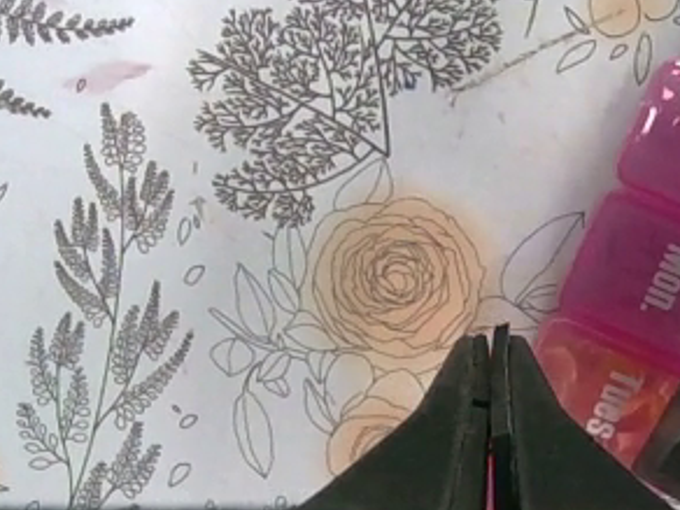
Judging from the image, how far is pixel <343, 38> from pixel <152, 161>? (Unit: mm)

51 mm

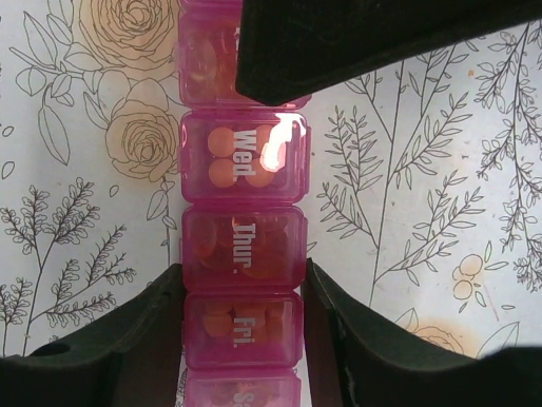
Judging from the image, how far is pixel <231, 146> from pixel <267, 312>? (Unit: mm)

54 mm

